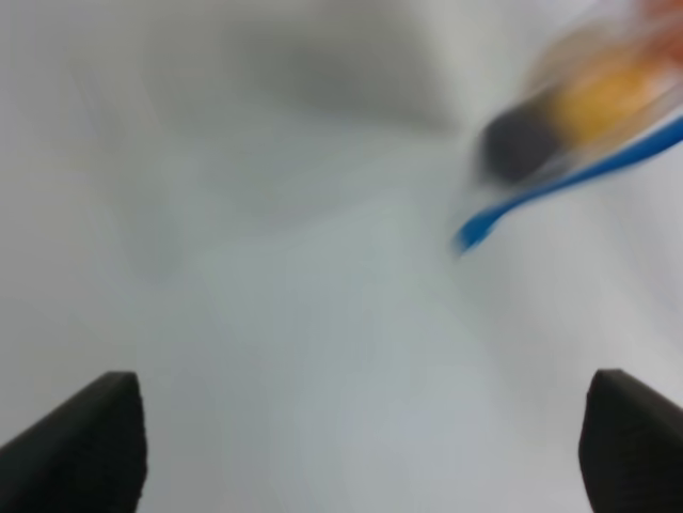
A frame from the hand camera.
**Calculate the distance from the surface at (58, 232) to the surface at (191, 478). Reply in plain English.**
That's roughly 112 mm.

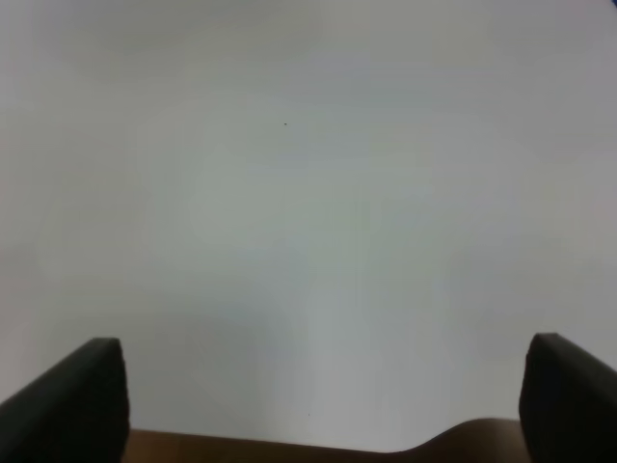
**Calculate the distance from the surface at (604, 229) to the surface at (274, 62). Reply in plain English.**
That's roughly 219 mm.

